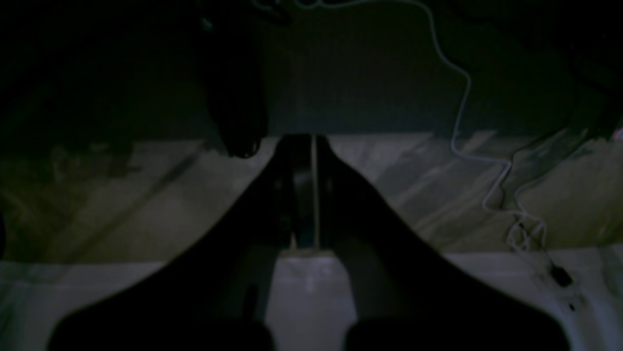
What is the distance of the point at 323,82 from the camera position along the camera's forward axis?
1.936 ft

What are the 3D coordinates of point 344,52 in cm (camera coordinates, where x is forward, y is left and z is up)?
(55.3, -6.6, 25.6)

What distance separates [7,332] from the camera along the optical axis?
0.84 metres

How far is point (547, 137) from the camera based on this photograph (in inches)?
27.98

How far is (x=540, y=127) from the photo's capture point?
0.69 meters

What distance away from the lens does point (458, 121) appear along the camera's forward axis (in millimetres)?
667

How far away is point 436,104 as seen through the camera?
2.086 feet

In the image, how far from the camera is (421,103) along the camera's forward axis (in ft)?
2.08

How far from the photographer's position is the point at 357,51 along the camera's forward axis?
21.77 inches

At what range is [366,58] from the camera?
1.844ft
